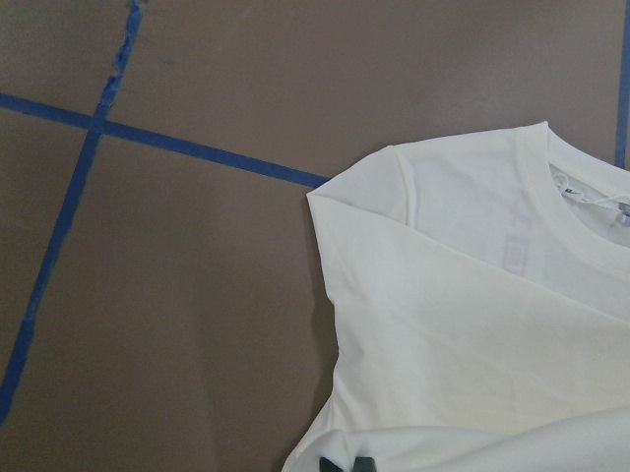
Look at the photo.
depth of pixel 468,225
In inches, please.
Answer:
Somewhere near 13 in.
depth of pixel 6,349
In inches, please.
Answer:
Somewhere near 11 in.
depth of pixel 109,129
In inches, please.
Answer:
Somewhere near 13 in.
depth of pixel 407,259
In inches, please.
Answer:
Somewhere near 13 in.
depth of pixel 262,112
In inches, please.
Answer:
Somewhere near 13 in.
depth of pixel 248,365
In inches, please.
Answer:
Somewhere near 12 in.
